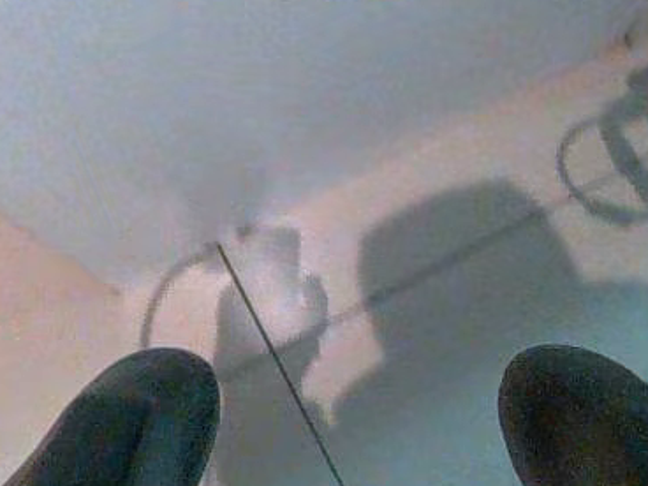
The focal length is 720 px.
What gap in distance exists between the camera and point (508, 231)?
0.67 m

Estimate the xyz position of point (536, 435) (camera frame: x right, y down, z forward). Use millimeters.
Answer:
(29, 26, 94)

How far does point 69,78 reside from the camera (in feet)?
1.23

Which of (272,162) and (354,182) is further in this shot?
(354,182)

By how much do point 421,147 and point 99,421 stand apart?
640 mm

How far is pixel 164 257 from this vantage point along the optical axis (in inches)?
26.17

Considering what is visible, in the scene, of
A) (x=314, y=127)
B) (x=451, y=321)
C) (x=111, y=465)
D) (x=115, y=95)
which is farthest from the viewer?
(x=451, y=321)

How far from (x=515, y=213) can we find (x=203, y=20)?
383mm

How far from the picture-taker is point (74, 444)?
0.07 meters

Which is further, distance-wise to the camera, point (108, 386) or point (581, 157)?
point (581, 157)

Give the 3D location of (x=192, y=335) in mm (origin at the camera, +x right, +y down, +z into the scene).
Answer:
(-122, 87, 657)

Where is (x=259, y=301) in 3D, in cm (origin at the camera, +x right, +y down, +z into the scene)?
(-6.0, 5.6, 66.4)

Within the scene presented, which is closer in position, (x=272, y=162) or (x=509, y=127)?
(x=272, y=162)

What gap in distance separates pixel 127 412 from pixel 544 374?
0.176ft

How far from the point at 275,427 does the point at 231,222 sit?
191mm

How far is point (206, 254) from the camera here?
679 millimetres

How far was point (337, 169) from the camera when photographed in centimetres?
66.5

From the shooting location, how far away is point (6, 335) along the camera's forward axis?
0.68 m

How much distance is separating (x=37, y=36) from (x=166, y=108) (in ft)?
0.36

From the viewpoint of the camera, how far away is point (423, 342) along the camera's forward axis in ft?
2.11

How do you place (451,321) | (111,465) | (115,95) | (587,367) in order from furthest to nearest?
(451,321), (115,95), (587,367), (111,465)

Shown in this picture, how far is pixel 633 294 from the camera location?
64.5 centimetres

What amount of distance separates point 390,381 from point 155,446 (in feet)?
1.89
